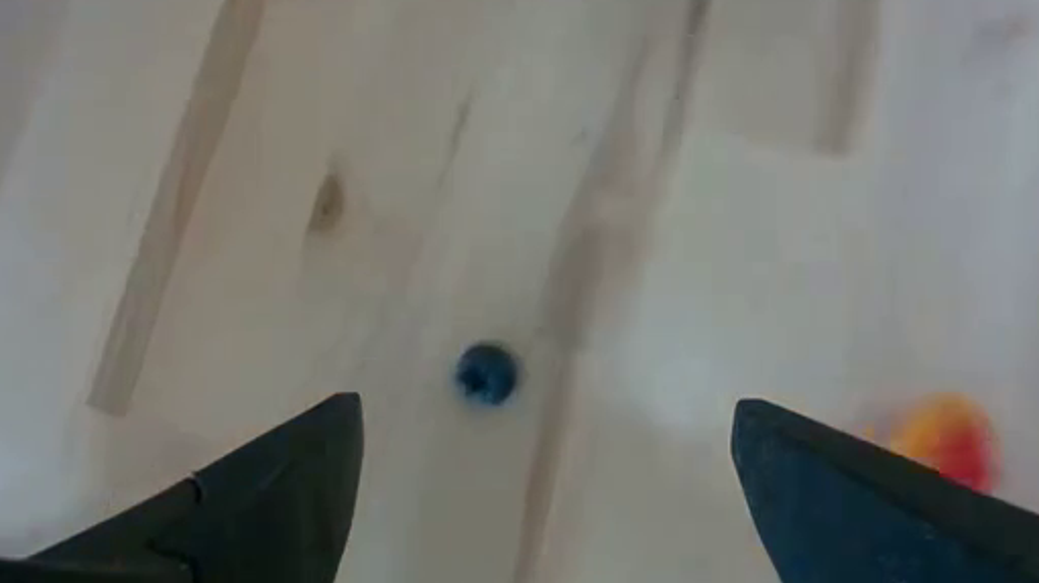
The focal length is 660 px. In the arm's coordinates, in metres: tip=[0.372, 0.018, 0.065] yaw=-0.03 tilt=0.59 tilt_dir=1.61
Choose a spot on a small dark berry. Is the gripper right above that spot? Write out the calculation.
Small dark berry: at (484, 374)
Where the gripper would land: (542, 438)
Offset right in the image ≈ -0.013 m
Offset up in the image ≈ 0.015 m
Image right, in the arm's axes = (cos(yaw), sin(yaw)) = (cos(-0.03), sin(-0.03)) = (1.000, -0.030)
Image up, in the arm's axes = (-sin(yaw), cos(yaw)) = (0.030, 1.000)
Move = offset right · image right + offset up · image up = -0.013 · (1.000, -0.030) + 0.015 · (0.030, 1.000) = (-0.013, 0.015) m
New position = tip + move = (0.372, 0.018) + (-0.013, 0.015) = (0.359, 0.033) m
Distance to move = √((-0.013)² + 0.015²) = 0.01985 m
Lined up (within 0.02 m)? 0.01985 < 0.02, so yes
